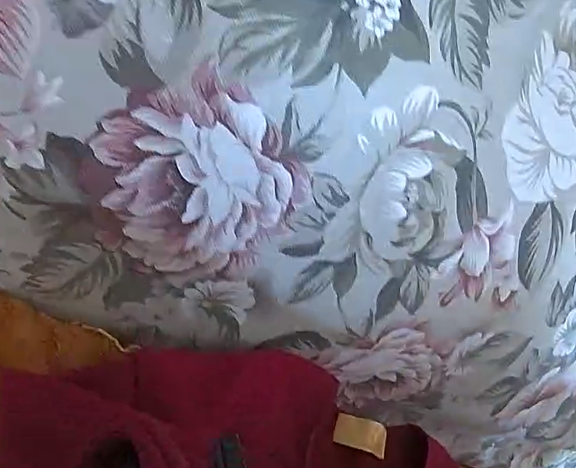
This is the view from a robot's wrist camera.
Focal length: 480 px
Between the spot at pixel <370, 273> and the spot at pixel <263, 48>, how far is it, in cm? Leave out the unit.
10.9

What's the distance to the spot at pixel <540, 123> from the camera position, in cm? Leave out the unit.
22.5

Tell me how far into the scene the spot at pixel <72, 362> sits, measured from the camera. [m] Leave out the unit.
0.187

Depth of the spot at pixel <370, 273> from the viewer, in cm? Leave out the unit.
22.0

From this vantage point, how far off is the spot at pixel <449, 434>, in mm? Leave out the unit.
317

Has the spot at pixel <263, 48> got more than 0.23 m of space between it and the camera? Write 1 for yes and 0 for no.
0

